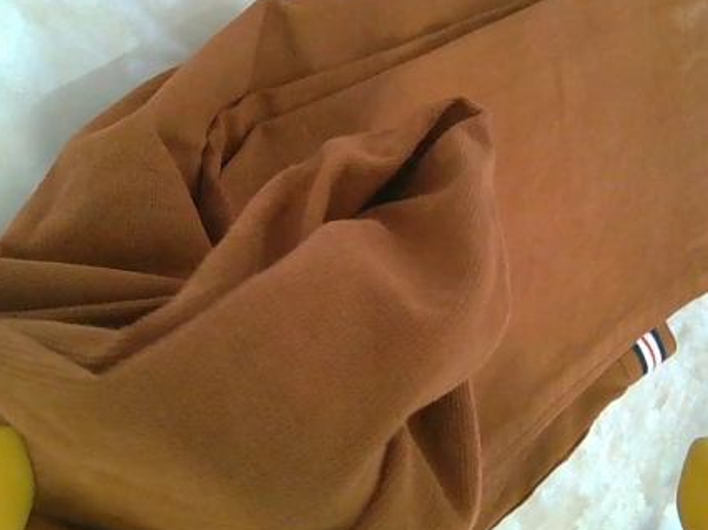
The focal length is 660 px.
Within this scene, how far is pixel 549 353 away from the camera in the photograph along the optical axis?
0.277 m

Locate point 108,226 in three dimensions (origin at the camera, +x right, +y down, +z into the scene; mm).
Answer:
(-58, -9, 153)

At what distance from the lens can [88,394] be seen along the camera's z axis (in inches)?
3.58

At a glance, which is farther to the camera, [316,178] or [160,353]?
[316,178]

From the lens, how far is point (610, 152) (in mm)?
269

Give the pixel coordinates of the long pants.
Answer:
(379, 240)

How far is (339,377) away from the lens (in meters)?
0.105

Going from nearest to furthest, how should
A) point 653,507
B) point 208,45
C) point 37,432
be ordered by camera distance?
point 37,432 < point 208,45 < point 653,507

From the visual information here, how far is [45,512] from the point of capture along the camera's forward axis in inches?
3.92

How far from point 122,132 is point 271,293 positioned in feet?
0.249

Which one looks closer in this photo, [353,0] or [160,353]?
[160,353]

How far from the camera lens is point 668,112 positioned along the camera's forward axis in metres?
0.282

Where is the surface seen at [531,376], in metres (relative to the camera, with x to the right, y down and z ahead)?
(0.073, 0.046, 0.273)

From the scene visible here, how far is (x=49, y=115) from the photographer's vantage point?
0.583 ft

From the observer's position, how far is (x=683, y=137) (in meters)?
0.291

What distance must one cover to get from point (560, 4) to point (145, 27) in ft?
0.483

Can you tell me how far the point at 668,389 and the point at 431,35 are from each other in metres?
0.338

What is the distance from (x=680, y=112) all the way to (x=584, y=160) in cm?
6.2
